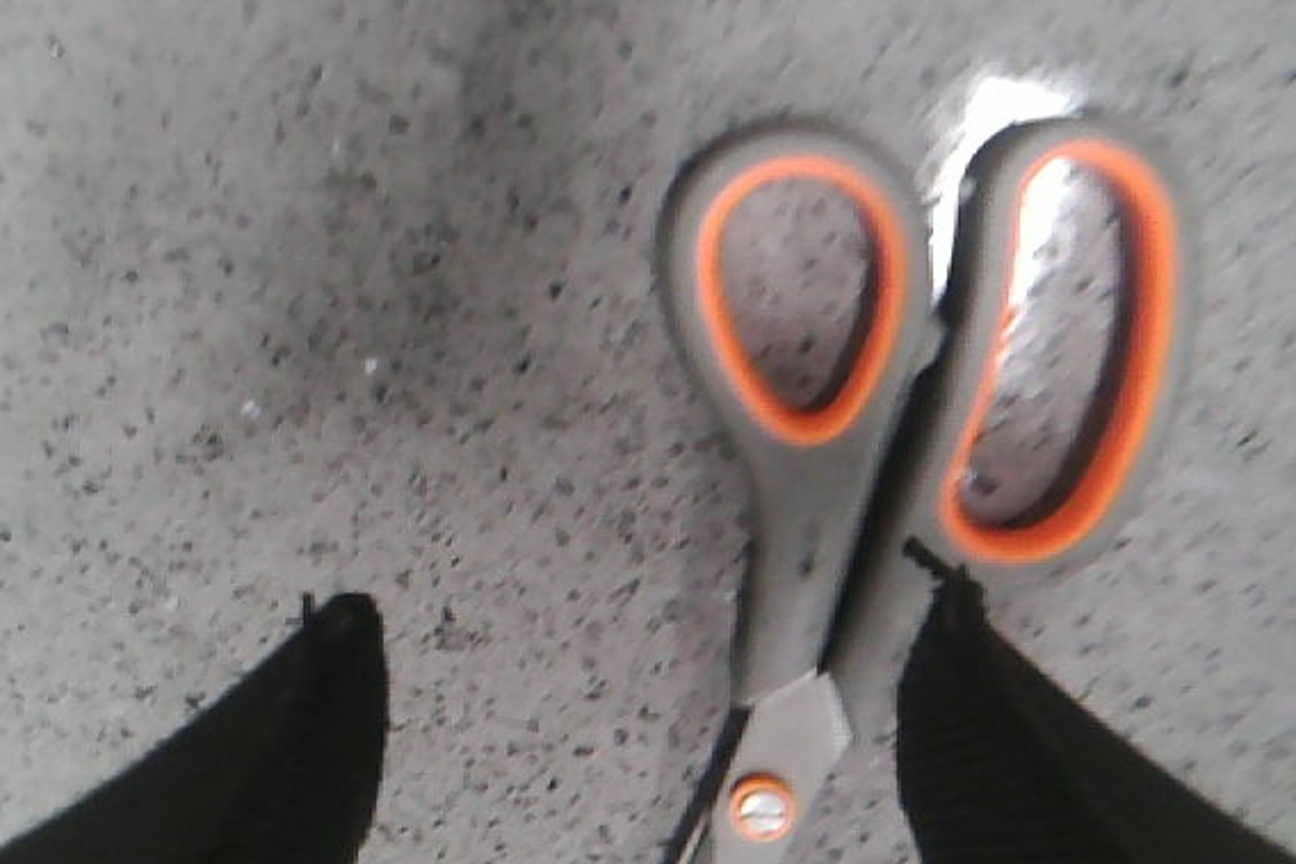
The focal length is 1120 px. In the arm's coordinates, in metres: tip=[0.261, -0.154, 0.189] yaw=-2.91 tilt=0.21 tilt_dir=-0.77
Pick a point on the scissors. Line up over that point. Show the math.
Scissors: at (856, 473)
Where the gripper would land: (689, 488)
Offset right in the image ≈ 0.025 m
Offset up in the image ≈ 0.007 m
Image right, in the arm's axes = (cos(yaw), sin(yaw)) = (cos(-2.91), sin(-2.91)) = (-0.973, -0.230)
Image up, in the arm's axes = (-sin(yaw), cos(yaw)) = (0.230, -0.973)
Move = offset right × image right + offset up × image up = 0.025 × (-0.973, -0.230) + 0.007 × (0.230, -0.973) = (-0.023, -0.013) m
Target = tip + move = (0.261, -0.154) + (-0.023, -0.013) = (0.238, -0.167) m
Length of the move = √((-0.023)² + (-0.013)²) = 0.026 m
Lined up already (within 0.02 m)? 0.026 ≥ 0.02, so no
